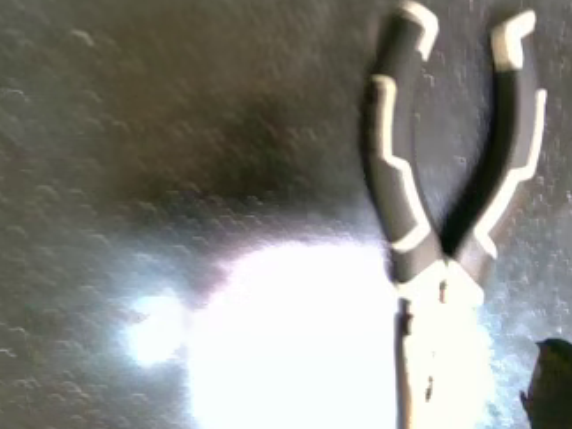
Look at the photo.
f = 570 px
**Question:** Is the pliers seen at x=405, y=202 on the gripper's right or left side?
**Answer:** Right.

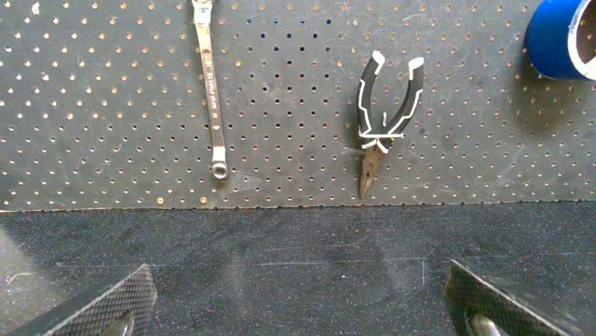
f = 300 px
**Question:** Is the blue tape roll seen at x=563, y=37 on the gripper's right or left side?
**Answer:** Right.

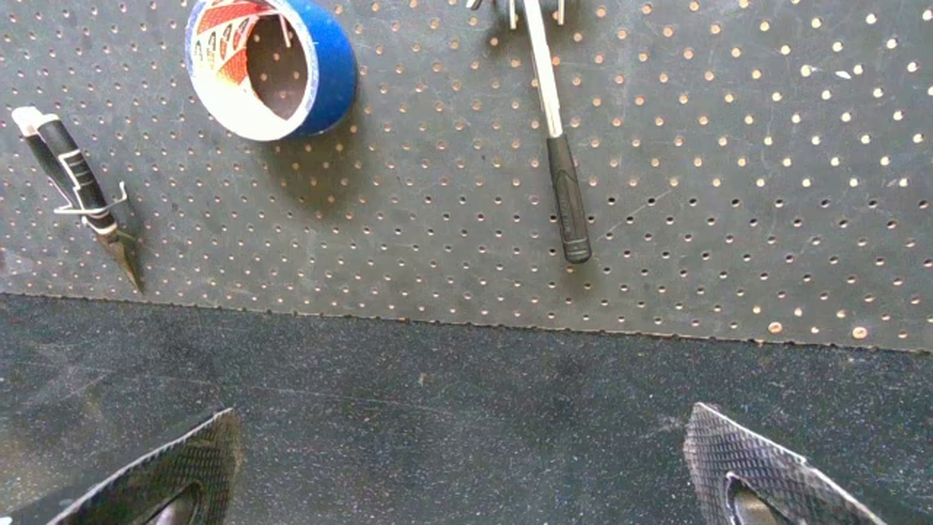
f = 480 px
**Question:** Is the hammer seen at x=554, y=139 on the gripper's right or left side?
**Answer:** Right.

